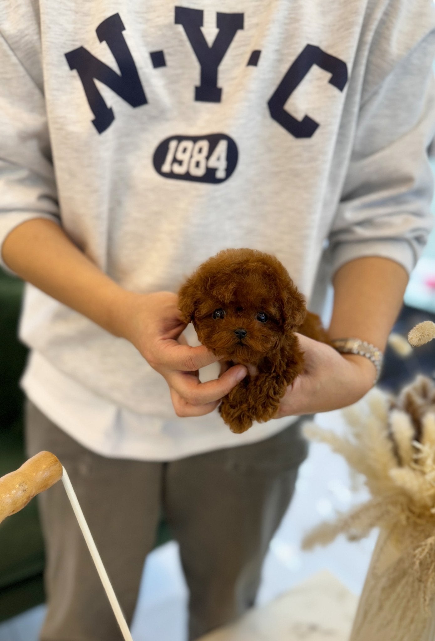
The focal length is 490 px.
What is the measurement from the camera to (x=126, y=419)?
80 centimetres

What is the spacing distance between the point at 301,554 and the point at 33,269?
4.62 ft

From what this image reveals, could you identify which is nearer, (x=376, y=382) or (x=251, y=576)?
(x=376, y=382)

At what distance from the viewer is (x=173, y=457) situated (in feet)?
2.68

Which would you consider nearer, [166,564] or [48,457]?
[48,457]

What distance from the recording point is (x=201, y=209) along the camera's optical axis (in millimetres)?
654

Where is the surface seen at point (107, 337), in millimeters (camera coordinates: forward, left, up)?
(759, 170, -26)

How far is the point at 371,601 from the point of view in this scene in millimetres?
580

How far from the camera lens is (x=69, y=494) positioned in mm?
432

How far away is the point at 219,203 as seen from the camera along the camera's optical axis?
0.66 metres

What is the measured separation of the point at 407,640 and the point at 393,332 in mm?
509

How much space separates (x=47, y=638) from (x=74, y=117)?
0.92 metres

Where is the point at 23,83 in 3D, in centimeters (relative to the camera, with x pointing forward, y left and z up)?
(63, 25, 30)

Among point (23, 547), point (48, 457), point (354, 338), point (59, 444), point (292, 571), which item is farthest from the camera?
point (292, 571)

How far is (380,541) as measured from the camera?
58 centimetres

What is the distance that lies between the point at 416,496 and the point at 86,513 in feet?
1.92

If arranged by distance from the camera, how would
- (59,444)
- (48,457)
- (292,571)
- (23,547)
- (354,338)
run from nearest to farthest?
1. (48,457)
2. (354,338)
3. (59,444)
4. (23,547)
5. (292,571)

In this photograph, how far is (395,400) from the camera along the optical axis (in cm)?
63

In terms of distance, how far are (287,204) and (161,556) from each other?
1.42 m

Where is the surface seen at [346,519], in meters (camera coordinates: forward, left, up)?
(0.58, -0.15, -0.23)

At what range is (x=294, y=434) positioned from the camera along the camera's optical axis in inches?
34.0

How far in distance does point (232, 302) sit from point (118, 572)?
729mm
